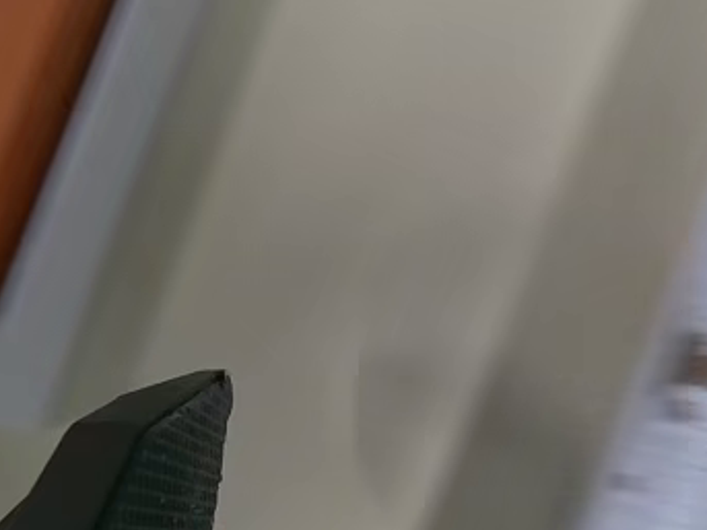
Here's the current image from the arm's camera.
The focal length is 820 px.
**Depth reading at the box at (116, 199)? Reply in plain English.**
The z-distance from the camera to the box at (116, 199) is 14.1 centimetres.

**How much distance separates the camera from the spot at (569, 161)? Reply in plain English.**
The estimated depth of the spot at (569, 161) from the camera is 13.5 centimetres.

**The spot at (40, 275) is how far from the camera? Reply in plain English.**
The distance between the lens and the spot at (40, 275) is 12.9 centimetres.

**I'd like to know the distance between the box at (116, 199) and the spot at (40, 275). Reply in plain English.**
The distance of the box at (116, 199) from the spot at (40, 275) is about 2.0 centimetres.

**depth of the spot at (217, 287)
Reply in plain English.**
The spot at (217, 287) lies at roughly 13.8 centimetres from the camera.

**How much is the distance from the spot at (602, 244) to the spot at (567, 85)? Reply in plain English.**
The distance of the spot at (602, 244) from the spot at (567, 85) is about 2.8 centimetres.

**How far from the spot at (217, 287) is the spot at (569, 161)? Reply in plain English.**
The straight-line distance between the spot at (569, 161) and the spot at (217, 287) is 6.2 centimetres.

